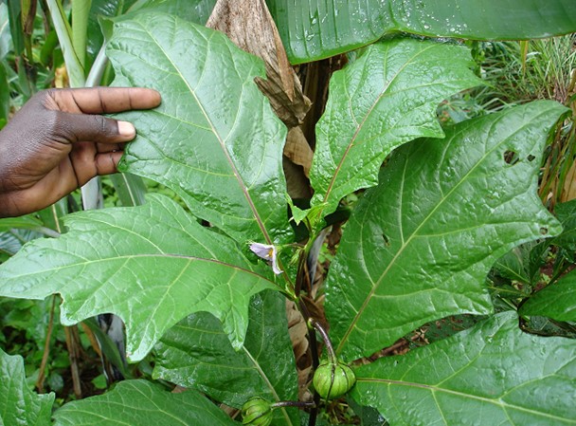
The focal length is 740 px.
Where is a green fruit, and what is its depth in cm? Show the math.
Location: (333, 379)
Endpoints: (313, 382), (354, 376)
Apparent size = sqrt((354 - 313)^2 + (382 - 376)^2) = 41 px
Physical size ≈ 3.5 cm
Depth = focal length * physical size / apparent size = 740 * 3.5 / 41 = 63.2 cm
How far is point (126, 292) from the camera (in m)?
0.56
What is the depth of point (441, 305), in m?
0.61
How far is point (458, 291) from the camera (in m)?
0.60
